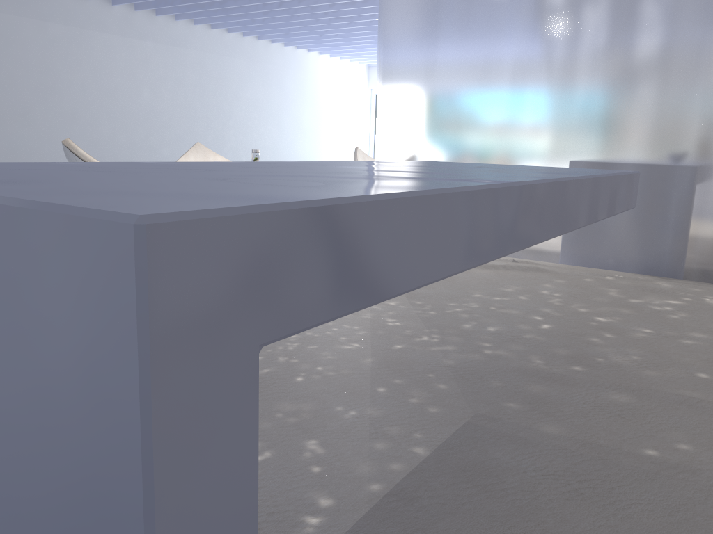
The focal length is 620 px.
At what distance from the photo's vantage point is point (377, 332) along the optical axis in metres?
1.23

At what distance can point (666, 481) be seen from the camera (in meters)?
0.72

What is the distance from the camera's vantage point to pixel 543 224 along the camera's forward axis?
0.63m

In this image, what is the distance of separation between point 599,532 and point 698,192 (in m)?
1.74

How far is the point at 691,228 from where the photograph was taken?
2058 mm

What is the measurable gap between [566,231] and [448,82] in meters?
1.84

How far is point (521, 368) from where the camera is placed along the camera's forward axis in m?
1.07

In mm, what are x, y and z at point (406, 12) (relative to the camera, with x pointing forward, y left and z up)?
(2452, -200, 1011)

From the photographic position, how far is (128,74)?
27.5 feet

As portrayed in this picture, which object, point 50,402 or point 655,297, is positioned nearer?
point 50,402

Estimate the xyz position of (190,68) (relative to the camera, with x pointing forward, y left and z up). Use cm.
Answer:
(925, 249, 298)

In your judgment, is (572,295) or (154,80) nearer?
(572,295)

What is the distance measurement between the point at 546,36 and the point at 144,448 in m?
2.29

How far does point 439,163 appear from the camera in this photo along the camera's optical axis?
3.62ft

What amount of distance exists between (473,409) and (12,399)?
72 cm

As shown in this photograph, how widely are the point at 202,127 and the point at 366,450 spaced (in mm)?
9453

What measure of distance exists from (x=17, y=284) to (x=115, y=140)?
29.0 ft

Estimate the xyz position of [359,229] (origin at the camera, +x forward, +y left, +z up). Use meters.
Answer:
(0.34, 0.00, 0.02)

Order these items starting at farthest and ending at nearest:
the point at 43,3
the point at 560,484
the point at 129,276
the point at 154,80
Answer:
the point at 154,80, the point at 43,3, the point at 560,484, the point at 129,276

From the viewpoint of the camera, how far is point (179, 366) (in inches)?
9.4

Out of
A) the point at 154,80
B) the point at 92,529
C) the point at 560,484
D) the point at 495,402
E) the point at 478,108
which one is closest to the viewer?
the point at 92,529

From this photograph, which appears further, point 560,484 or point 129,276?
point 560,484

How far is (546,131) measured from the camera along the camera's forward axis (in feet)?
7.42
